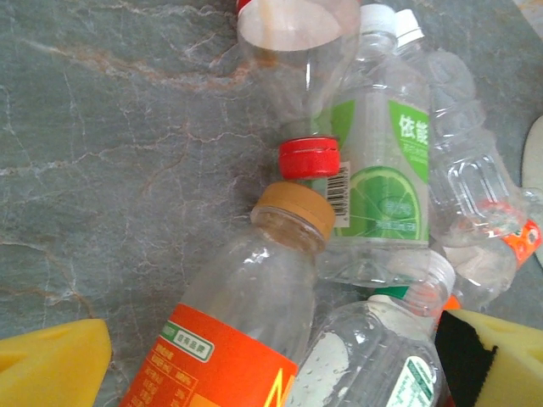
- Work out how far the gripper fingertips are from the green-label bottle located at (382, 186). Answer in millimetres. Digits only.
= 100
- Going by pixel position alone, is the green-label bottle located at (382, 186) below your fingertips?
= no
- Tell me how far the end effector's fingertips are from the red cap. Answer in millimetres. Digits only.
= 87
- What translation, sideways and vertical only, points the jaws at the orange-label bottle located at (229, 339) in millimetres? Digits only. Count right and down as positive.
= -15, +21
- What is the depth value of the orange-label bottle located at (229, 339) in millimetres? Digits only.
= 116
